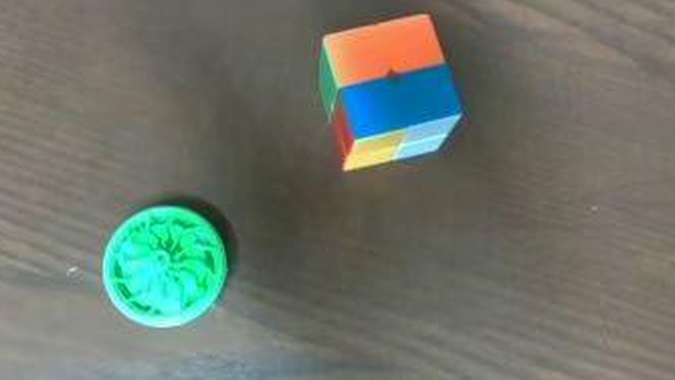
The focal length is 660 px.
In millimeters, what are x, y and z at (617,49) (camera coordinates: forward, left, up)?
(351, -150, 76)

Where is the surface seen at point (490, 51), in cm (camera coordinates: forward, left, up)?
(34.4, -8.0, 7.3)

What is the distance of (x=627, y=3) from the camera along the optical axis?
35.8 centimetres

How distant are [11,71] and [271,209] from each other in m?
0.143

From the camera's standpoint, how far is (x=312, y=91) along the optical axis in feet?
1.080

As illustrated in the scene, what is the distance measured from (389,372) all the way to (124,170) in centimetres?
15.5

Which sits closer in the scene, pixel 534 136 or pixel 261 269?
pixel 261 269

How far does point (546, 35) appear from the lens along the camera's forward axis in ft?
1.145

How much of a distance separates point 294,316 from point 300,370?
0.97 inches

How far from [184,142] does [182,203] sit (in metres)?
0.030

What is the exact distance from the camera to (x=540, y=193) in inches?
12.87

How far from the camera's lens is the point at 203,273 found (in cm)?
28.1

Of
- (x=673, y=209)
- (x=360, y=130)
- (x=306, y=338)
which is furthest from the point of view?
(x=673, y=209)

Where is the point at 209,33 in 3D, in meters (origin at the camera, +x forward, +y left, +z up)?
(0.332, 0.065, 0.079)

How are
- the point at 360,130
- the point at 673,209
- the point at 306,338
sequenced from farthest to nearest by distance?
the point at 673,209 → the point at 306,338 → the point at 360,130

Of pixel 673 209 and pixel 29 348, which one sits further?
pixel 673 209

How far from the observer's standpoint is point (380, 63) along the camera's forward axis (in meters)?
0.282

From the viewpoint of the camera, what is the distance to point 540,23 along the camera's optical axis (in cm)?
35.0

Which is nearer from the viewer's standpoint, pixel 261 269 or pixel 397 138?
pixel 397 138

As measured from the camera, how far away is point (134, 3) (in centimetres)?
33.3

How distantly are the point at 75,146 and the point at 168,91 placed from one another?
0.051 meters

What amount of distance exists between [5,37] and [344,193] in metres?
0.183

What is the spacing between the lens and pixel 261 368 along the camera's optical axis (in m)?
0.295
